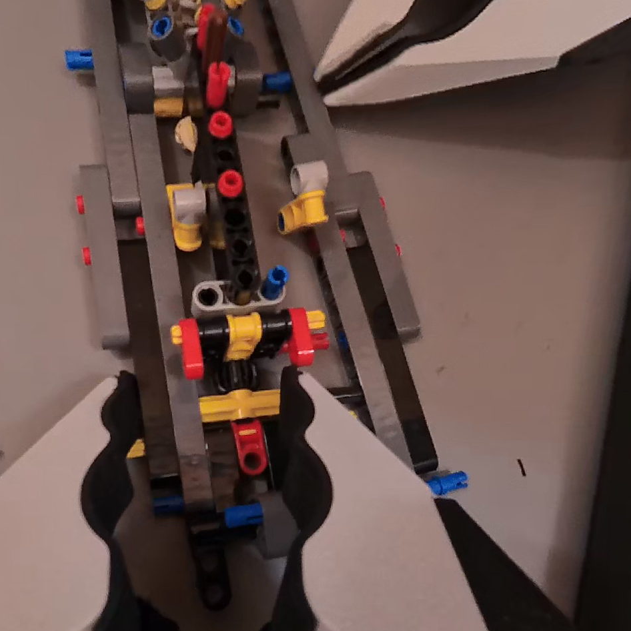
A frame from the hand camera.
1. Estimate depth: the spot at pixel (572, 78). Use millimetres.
It's roughly 240mm from the lens.
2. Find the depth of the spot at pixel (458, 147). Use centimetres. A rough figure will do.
Depth: 21cm.
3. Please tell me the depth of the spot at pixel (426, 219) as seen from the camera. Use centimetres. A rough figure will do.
The depth is 20cm.
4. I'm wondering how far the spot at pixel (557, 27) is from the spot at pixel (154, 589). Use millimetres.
roughly 188mm
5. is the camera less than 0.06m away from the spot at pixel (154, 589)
No
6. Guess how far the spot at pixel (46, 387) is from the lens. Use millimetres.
Somewhere near 138mm.
